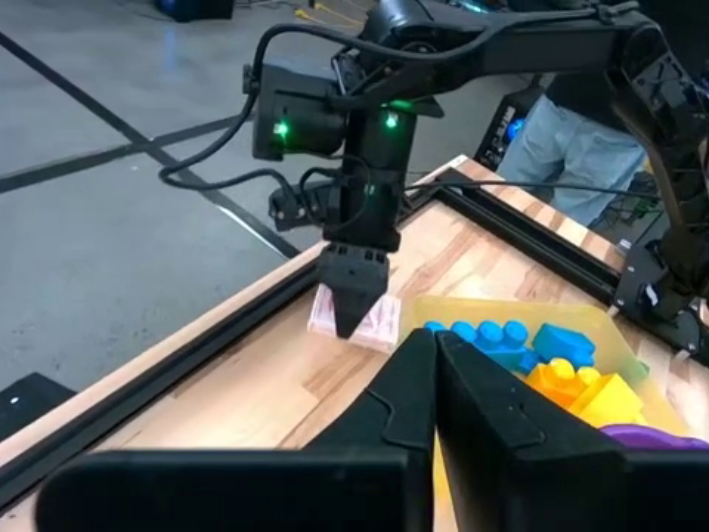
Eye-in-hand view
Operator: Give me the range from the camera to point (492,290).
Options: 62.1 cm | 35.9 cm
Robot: 62.1 cm
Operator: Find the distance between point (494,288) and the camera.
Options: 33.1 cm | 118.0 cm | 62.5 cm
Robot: 62.5 cm
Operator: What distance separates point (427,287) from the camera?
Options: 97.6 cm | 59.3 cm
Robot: 59.3 cm
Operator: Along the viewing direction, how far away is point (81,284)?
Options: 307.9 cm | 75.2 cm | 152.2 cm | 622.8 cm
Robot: 152.2 cm
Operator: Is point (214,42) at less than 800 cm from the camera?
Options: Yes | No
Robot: Yes
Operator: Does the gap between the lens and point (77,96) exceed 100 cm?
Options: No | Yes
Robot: Yes
